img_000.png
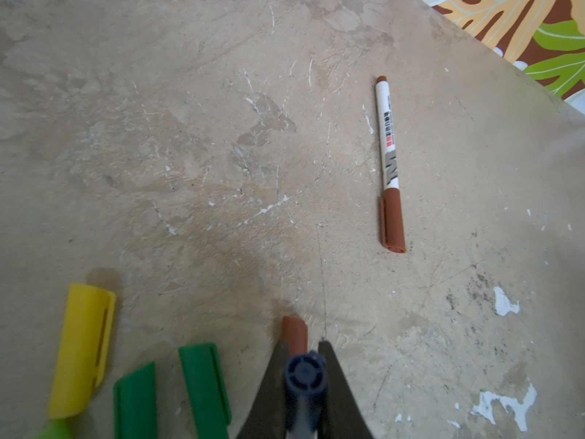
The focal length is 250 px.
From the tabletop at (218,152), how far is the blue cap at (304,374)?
~11.7 cm
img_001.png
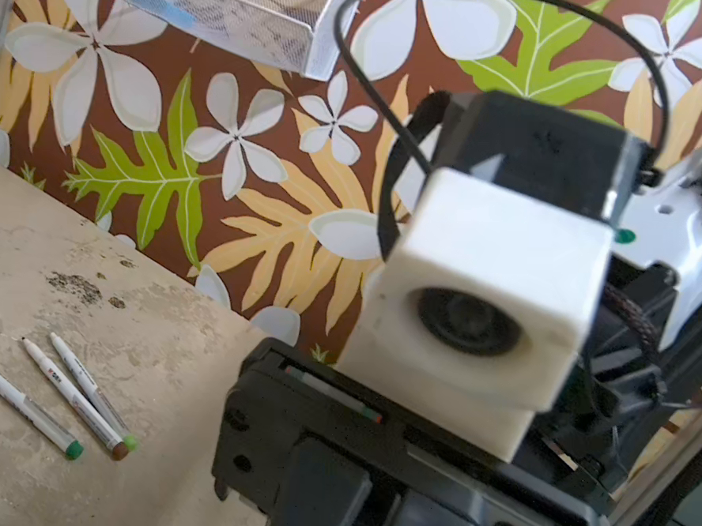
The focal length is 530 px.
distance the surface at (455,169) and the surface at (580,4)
~60.4 cm
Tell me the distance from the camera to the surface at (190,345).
~52.9 cm
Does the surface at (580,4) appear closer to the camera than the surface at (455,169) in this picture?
No
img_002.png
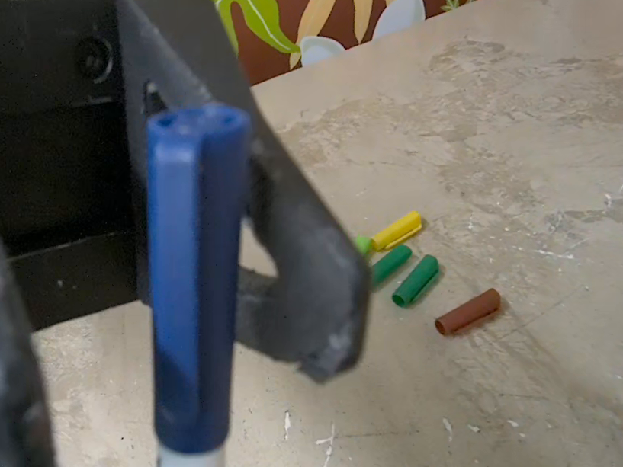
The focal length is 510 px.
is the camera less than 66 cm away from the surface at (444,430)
Yes
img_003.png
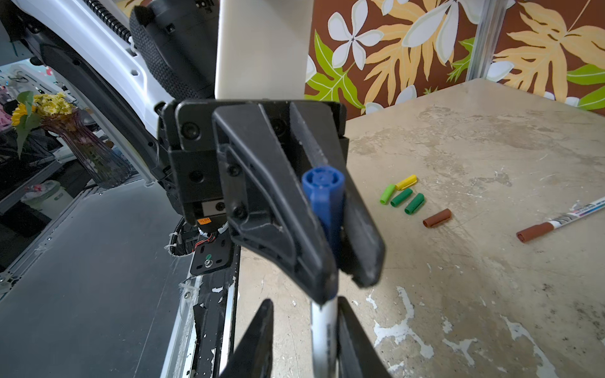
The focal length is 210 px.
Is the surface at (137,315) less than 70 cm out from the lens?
Yes
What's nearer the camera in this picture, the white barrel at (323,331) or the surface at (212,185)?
The white barrel at (323,331)
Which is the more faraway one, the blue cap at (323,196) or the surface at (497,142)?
The surface at (497,142)
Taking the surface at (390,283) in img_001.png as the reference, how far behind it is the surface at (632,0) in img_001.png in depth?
~51.6 cm
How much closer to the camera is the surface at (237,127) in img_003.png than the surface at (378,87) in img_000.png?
11.6 cm
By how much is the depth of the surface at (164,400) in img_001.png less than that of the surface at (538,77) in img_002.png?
14.0 cm
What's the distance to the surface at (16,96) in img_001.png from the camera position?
~70.7 cm
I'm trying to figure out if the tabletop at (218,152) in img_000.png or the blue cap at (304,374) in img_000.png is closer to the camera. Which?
The blue cap
